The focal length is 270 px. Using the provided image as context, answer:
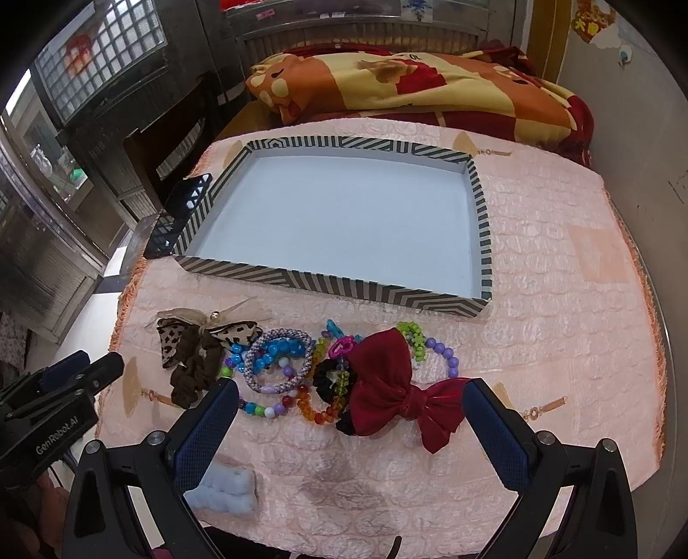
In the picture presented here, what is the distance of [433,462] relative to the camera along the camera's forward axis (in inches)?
7.00

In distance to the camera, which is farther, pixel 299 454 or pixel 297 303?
pixel 297 303

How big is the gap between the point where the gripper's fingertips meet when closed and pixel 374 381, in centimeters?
6.3

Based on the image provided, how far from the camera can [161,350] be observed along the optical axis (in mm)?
233

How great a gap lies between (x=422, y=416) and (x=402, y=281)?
126 mm

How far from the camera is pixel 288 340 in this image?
0.696 feet

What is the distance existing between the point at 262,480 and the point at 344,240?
244mm

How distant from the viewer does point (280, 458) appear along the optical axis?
187 millimetres

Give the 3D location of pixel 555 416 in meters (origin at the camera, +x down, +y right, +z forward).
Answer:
(0.106, 0.199, 0.178)

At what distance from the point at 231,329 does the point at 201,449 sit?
0.531ft

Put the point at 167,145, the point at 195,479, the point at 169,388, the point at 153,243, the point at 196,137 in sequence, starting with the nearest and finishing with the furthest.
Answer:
the point at 195,479 < the point at 169,388 < the point at 153,243 < the point at 167,145 < the point at 196,137

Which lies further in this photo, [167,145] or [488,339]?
[167,145]

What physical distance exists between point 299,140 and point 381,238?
0.661 feet

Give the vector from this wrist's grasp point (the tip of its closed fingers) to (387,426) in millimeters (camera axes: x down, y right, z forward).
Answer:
(61, 31, 65)

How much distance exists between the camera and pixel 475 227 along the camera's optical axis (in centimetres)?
25.6

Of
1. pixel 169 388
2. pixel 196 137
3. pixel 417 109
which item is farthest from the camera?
pixel 196 137

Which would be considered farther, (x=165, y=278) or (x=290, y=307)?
(x=165, y=278)

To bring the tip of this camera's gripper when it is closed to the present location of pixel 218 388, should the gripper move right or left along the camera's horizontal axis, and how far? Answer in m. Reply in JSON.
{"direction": "left", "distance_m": 0.053}

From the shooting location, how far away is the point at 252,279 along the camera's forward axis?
0.252 meters

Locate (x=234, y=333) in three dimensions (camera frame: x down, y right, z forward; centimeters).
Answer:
(2.5, -9.7, 21.5)

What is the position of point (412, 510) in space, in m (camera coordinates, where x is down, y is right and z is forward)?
(0.165, 0.053, 0.161)

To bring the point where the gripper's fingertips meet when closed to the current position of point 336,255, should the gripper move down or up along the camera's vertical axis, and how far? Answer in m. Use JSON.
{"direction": "up", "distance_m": 0.087}

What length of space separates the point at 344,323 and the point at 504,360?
0.152 meters

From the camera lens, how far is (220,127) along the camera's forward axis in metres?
0.599

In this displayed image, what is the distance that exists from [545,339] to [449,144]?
31.0 cm

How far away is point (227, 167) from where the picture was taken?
0.303 metres

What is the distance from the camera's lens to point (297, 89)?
30.9 cm
